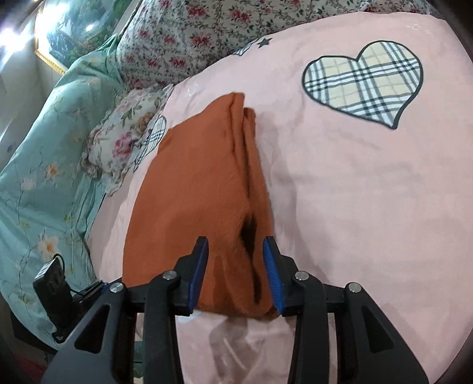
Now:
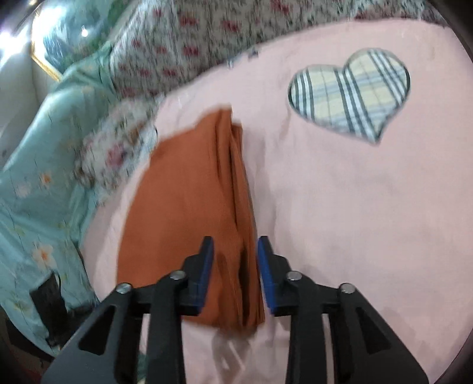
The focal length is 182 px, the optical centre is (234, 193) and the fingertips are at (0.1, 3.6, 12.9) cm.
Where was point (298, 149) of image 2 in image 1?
[315, 135]
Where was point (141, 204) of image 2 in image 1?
[149, 193]
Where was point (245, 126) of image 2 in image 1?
[259, 112]
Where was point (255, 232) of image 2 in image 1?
[272, 217]
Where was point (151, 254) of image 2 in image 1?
[157, 244]
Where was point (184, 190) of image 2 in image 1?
[195, 178]
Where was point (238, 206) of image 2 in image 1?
[252, 192]
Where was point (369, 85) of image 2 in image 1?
[384, 76]
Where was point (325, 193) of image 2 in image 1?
[344, 179]
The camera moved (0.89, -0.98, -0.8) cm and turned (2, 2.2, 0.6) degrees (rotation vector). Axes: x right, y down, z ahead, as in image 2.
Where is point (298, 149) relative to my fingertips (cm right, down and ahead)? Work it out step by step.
Same point in image 1: (315, 135)
Lens distortion: too large to triangulate
Depth by eye ≈ 19.8 cm
Right of the camera ≈ 7.4 cm
Down from the camera ≈ -5.2 cm
From the fingertips = (right, down, depth) - fingertips = (7.4, -5.2, 19.8) - (0.1, 3.6, 12.9) = (7.3, -8.8, 6.9) cm
Between the fingers? no
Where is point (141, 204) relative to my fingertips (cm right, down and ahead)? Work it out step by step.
Same point in image 1: (149, 193)
Lens distortion: small
Without the rotation = (149, 193) rotated by (-2, -2.2, -0.6) degrees = (140, 200)
Parallax in y = 200 - 204 = -4 px, too small to triangulate
Depth by eye ≈ 25.0 cm
Right of the camera ≈ -14.1 cm
Down from the camera ≈ 1.7 cm
From the fingertips = (right, down, depth) - fingertips = (-14.1, 1.7, 25.0) - (0.1, 3.6, 12.9) = (-14.2, -1.9, 12.1) cm
Between the fingers? no
